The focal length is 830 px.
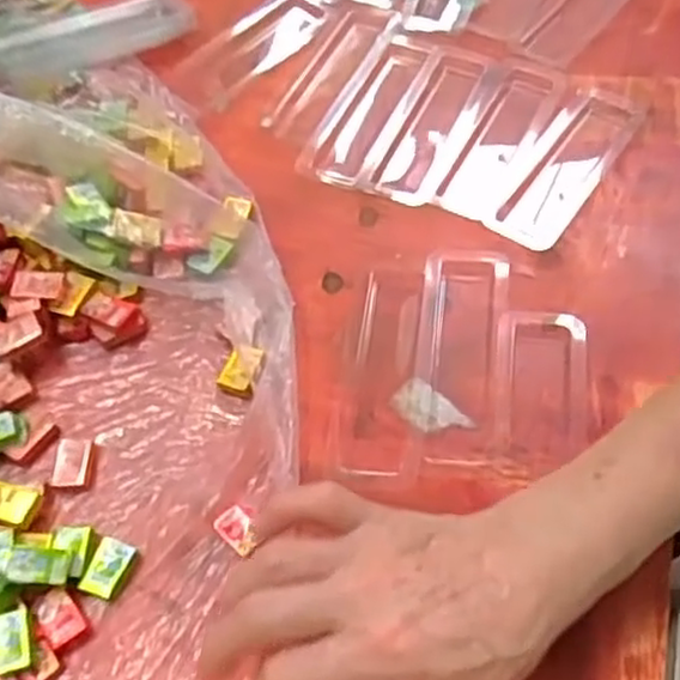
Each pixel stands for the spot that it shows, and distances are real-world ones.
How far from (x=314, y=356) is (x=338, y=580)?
6.46 inches

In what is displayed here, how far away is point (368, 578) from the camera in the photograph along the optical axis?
0.31m

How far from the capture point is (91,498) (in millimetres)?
423

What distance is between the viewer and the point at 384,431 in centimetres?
42.3

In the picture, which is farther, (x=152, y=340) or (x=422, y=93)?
(x=422, y=93)

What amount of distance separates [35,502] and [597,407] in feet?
0.91

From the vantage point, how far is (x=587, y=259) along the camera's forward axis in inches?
18.59

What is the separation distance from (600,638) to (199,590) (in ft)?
0.61

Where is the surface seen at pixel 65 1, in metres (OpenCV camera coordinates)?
(-0.182, -0.228, 0.602)

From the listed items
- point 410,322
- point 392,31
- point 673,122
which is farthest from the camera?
point 392,31

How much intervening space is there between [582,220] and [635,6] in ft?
0.65

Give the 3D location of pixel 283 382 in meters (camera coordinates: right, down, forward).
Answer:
(-0.027, 0.022, 0.433)

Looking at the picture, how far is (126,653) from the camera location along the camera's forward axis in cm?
38.1

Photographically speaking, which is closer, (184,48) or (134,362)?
(134,362)

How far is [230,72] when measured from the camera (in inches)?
22.53

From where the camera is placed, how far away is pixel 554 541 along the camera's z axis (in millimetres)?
320

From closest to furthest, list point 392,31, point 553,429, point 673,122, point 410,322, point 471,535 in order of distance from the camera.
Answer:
point 471,535 < point 553,429 < point 410,322 < point 673,122 < point 392,31

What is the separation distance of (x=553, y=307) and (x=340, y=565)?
0.689 ft

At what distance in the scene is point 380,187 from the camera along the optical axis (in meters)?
0.51

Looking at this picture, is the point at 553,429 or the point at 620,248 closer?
the point at 553,429

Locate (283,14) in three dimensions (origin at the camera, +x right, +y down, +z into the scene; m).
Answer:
(-0.037, -0.227, 0.600)

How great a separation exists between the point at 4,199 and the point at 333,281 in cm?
17.9

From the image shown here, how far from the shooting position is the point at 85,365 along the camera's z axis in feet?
1.53
